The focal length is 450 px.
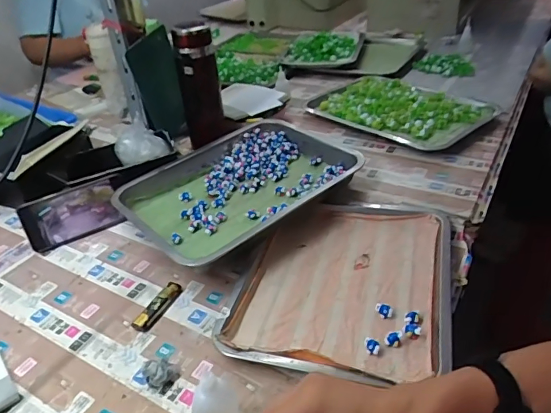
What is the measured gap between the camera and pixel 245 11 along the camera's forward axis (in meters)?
1.252

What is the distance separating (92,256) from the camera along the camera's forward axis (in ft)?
2.235

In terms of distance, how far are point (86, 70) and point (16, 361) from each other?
2.799 ft

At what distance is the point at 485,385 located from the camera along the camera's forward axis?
0.372m

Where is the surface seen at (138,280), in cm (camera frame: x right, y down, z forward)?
(-19.2, 10.3, 63.4)

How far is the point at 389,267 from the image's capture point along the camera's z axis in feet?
1.972

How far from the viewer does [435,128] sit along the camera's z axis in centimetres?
82.0

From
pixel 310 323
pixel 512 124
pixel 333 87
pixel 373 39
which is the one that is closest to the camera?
pixel 310 323

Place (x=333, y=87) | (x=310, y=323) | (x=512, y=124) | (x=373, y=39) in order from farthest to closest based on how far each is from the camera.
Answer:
(x=373, y=39) > (x=333, y=87) > (x=512, y=124) > (x=310, y=323)

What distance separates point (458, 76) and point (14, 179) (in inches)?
35.69

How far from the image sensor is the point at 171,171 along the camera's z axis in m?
0.761

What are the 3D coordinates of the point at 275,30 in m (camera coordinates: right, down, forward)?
(0.001, -0.473, 1.217)

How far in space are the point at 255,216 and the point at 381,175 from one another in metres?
0.216

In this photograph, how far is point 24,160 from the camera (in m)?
0.689

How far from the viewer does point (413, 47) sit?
1112 millimetres

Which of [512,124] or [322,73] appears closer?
[512,124]

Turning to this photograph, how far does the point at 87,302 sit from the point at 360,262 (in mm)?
369

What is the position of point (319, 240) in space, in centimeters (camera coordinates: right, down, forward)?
(6.4, 4.9, 66.5)

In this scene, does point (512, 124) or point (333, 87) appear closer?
point (512, 124)

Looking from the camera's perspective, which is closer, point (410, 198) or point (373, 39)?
point (410, 198)

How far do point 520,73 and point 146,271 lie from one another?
91.9 cm

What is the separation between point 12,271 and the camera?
0.664 meters

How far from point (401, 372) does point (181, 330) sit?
262mm
